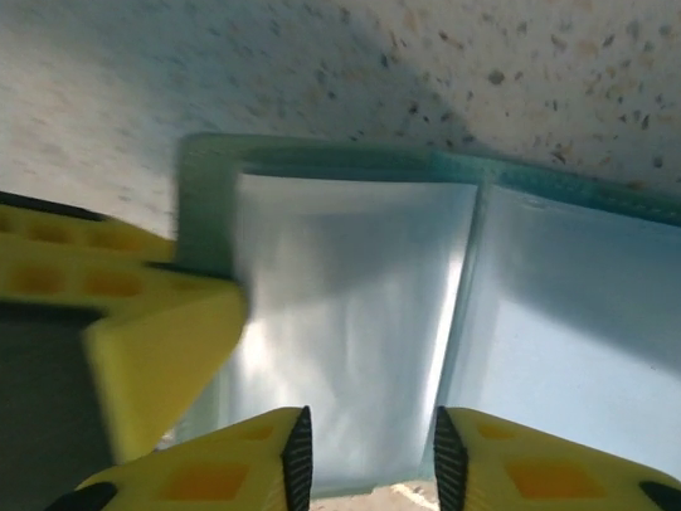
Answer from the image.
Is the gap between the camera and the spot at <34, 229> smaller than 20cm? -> Yep
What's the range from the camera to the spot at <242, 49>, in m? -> Approximately 0.155m
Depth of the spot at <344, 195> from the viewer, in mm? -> Approximately 114mm
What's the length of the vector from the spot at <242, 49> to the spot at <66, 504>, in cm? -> Approximately 13.3cm
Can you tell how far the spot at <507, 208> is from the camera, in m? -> Approximately 0.115m
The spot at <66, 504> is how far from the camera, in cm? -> Approximately 6.2cm
